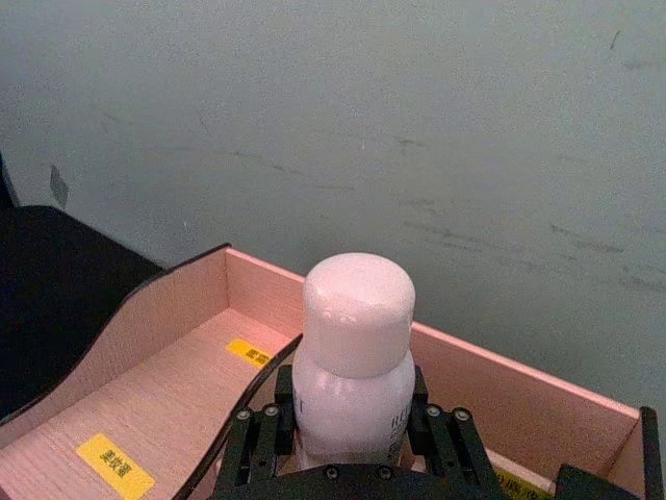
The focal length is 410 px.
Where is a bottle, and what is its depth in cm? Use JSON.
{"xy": [354, 355], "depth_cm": 11.4}
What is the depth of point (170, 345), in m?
0.291
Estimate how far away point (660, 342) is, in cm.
23.8
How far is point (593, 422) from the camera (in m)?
0.196
